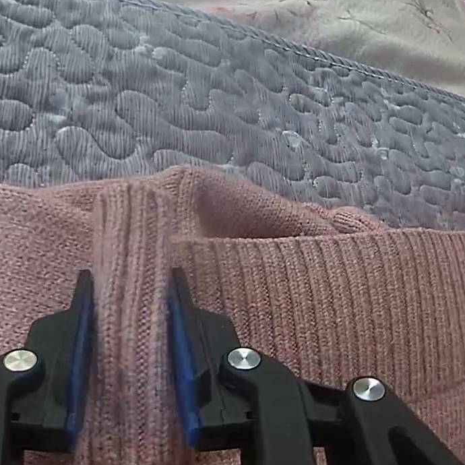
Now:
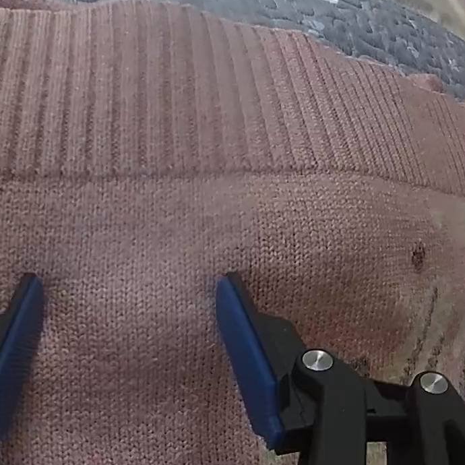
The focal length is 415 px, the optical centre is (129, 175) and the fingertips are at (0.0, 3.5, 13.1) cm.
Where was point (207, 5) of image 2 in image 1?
[384, 166]
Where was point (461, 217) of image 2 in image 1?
out of view
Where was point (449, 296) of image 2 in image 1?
out of view
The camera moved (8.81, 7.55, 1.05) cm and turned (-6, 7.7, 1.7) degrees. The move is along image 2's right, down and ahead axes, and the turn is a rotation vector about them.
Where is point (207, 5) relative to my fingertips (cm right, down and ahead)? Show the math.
Same point in image 1: (384, 166)
Lens distortion: too large to triangulate
Depth ≈ 25.3 cm
Right of the camera ≈ 5.2 cm
Down from the camera ≈ -11.2 cm
Offset = (right, down, depth) − fingertips = (5.2, -11.2, 25.3) − (0.0, 3.5, 13.1) = (5.2, -14.7, 12.2) cm
Between the fingers? no
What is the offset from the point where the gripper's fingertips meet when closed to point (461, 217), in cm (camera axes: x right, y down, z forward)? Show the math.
Same point in image 1: out of view, so can't triangulate
Depth ≈ 17.4 cm
Right of the camera ≈ 18.4 cm
Down from the camera ≈ 2.3 cm
Offset = (right, down, depth) − fingertips = (18.4, 2.3, 17.4) − (0.0, 3.5, 13.1) = (18.4, -1.2, 4.3) cm
Between the fingers? no
